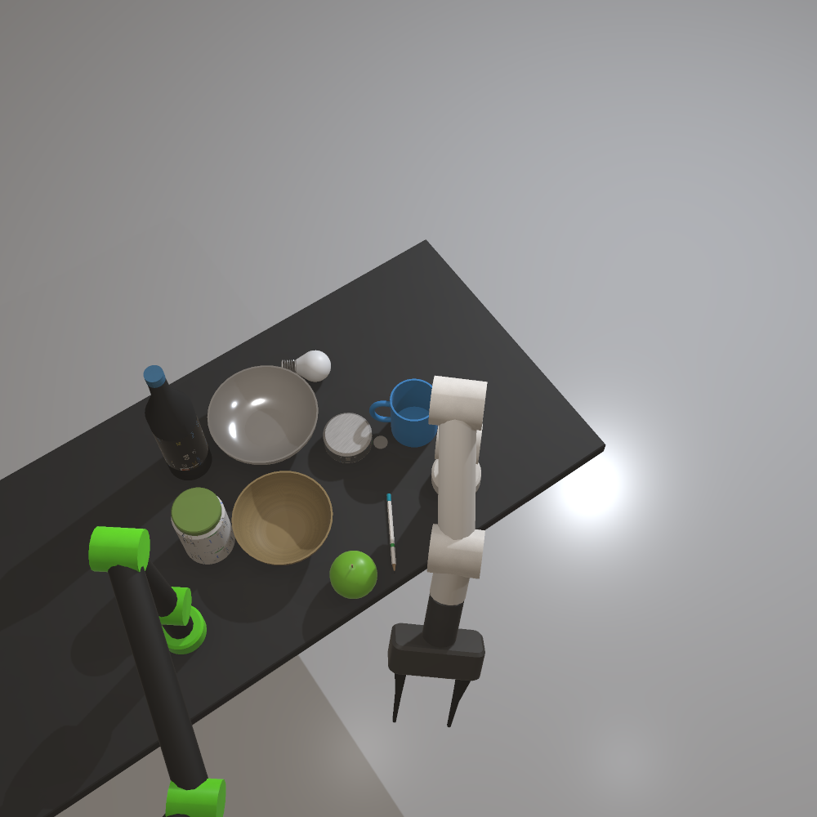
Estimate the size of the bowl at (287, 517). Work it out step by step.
True size: about 16.4 cm
Endpoints: (232, 517), (332, 517)
Size in pixels = 332 - 232 = 100 px
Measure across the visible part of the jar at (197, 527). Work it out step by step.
True size: about 8.2 cm
Endpoints: (178, 537), (226, 514)
Size in pixels = sqrt((226 - 178)^2 + (537 - 514)^2) = 53 px
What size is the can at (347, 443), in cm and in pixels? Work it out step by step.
True size: about 8.9 cm
Endpoints: (347, 412), (347, 462)
Size in pixels = 462 - 412 = 50 px
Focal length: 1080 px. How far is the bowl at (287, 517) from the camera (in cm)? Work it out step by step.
Distance from the camera = focal length * true size / size in pixels = 1080 * 16.4 / 100 = 177.1 cm
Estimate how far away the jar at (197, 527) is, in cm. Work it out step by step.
Distance from the camera = focal length * true size / size in pixels = 1080 * 8.2 / 53 = 167.1 cm
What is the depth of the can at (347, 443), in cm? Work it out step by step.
Distance from the camera = focal length * true size / size in pixels = 1080 * 8.9 / 50 = 192.2 cm
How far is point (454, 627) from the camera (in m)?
1.468
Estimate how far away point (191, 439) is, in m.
1.756
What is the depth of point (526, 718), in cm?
237.2
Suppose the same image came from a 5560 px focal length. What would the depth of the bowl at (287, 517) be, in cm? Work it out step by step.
Distance from the camera = focal length * true size / size in pixels = 5560 * 16.4 / 100 = 911.8 cm
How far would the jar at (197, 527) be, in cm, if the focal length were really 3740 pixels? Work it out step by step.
Distance from the camera = focal length * true size / size in pixels = 3740 * 8.2 / 53 = 578.6 cm
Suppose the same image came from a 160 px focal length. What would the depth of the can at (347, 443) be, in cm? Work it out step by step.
Distance from the camera = focal length * true size / size in pixels = 160 * 8.9 / 50 = 28.5 cm
